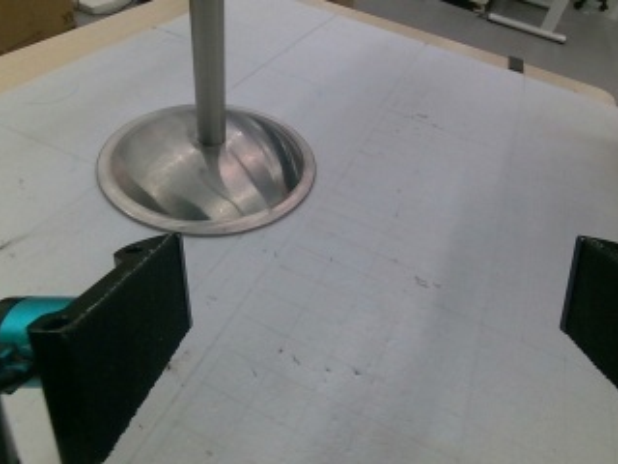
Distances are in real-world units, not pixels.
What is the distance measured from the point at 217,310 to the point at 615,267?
18.1cm

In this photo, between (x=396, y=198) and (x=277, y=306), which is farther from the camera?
(x=396, y=198)

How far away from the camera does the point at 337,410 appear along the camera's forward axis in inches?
7.47

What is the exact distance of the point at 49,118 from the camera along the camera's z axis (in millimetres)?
316

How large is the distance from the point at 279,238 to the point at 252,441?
0.119m

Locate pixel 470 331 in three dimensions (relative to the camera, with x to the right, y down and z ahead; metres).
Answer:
(0.091, 0.056, 0.229)

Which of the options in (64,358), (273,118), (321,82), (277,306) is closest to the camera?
(64,358)

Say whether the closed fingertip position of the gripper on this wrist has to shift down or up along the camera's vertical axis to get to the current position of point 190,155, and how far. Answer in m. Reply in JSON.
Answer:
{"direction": "up", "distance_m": 0.060}

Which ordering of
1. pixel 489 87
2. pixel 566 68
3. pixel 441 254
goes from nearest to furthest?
1. pixel 441 254
2. pixel 489 87
3. pixel 566 68

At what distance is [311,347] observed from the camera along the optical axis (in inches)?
8.32

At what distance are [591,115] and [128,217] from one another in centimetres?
48.2

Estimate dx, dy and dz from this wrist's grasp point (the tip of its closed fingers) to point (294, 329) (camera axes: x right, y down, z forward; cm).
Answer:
(-2.4, 4.4, 10.5)

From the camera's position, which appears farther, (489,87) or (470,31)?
(470,31)

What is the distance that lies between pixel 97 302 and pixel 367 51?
0.476m

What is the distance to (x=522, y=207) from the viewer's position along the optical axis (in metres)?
0.315

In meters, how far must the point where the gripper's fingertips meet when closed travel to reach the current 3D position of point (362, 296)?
0.130

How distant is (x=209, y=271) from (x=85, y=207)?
3.53 inches

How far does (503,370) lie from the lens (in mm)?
214

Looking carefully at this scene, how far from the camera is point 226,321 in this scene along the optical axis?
0.707ft

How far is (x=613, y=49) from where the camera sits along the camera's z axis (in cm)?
257.0

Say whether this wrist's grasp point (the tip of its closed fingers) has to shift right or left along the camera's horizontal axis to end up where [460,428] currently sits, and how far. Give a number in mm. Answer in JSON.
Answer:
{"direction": "right", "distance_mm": 54}

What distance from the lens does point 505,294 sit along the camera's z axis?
252mm

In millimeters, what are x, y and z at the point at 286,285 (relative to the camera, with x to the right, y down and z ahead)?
(-12, 30, 237)

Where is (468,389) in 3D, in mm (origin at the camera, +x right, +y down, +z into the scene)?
(80, 79, 204)

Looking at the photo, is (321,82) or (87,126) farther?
(321,82)

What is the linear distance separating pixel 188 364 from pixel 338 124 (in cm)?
24.0

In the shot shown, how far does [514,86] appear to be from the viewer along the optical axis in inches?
18.60
